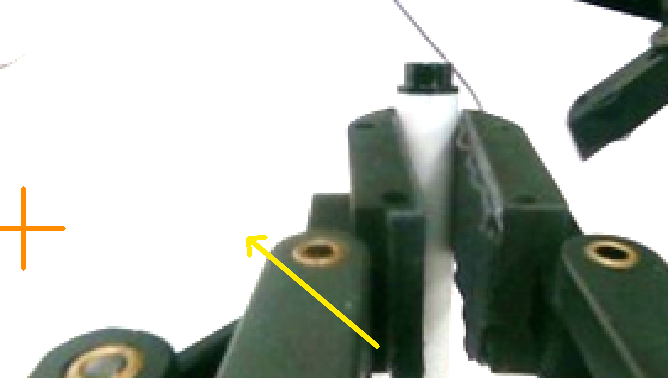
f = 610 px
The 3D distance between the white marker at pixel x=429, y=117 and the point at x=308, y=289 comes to 46 millimeters.
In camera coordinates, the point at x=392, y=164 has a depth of 95 millimeters.
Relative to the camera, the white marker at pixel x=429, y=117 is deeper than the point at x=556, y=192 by 22 millimeters.
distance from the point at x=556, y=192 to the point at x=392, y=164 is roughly 25 millimeters
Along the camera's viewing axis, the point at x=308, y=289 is 73 millimeters out.
